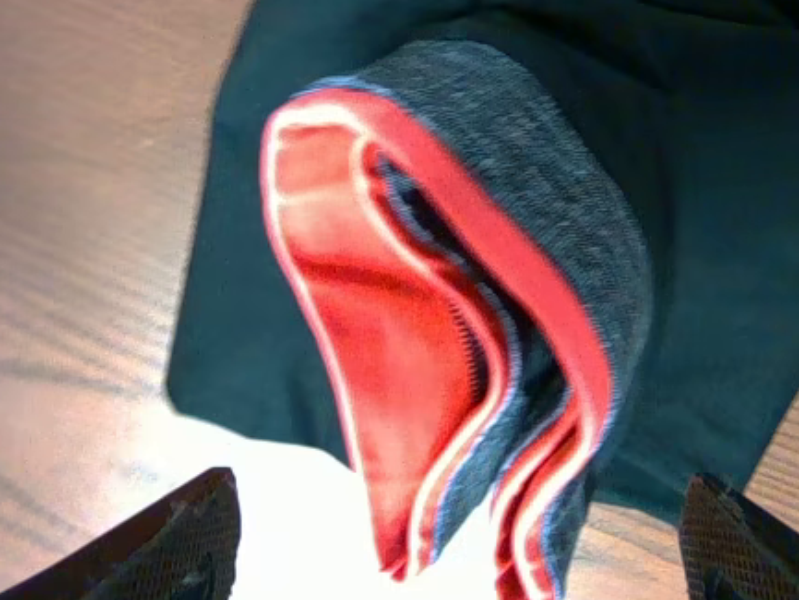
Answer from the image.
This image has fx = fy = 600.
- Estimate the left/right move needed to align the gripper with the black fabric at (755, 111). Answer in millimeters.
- 98 mm to the right
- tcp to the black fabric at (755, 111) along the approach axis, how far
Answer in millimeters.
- roughly 137 mm
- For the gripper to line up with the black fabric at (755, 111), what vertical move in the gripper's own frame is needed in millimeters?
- 46 mm up
